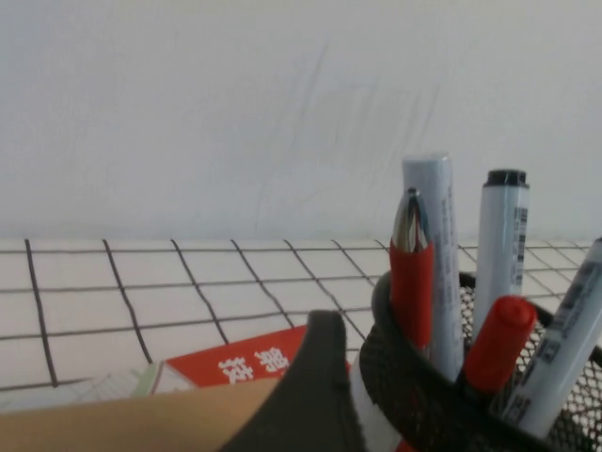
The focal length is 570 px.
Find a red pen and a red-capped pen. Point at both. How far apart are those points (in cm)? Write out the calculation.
Red pen: pixel (413, 283), depth ≈ 16.0 cm
Red-capped pen: pixel (494, 344), depth ≈ 14.7 cm
Gap in the image plane ≈ 2.3 cm
Depth gap = 16.0 − 14.7 = 1.3 cm
Distance = √(gap in the image plane² + depth gap²) = √(2.3² + 1.3²) = 2.6 cm
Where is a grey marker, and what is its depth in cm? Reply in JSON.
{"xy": [445, 254], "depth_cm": 18.5}
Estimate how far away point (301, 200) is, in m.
0.457
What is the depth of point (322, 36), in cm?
39.4
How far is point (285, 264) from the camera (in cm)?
43.3
